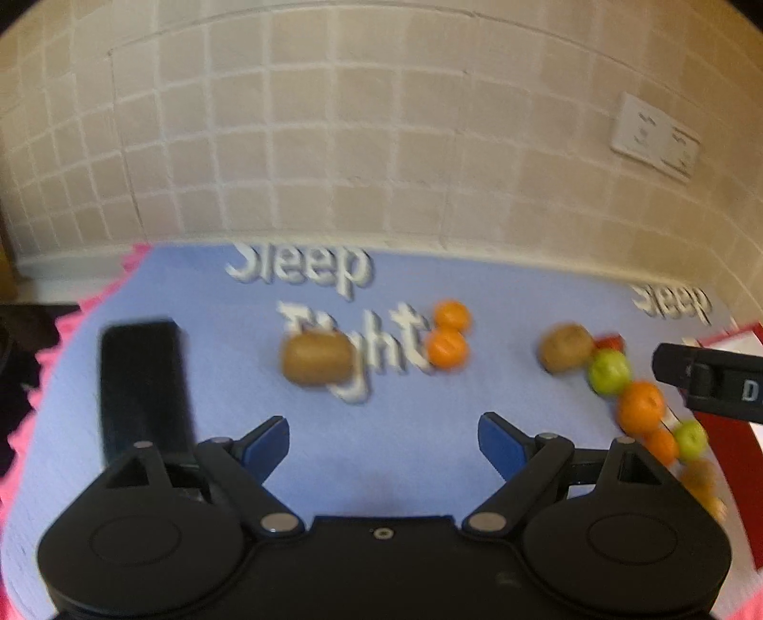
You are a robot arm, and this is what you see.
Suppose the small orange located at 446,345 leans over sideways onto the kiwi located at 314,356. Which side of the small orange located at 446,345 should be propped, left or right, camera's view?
Left

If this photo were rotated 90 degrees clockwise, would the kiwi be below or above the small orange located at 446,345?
Above

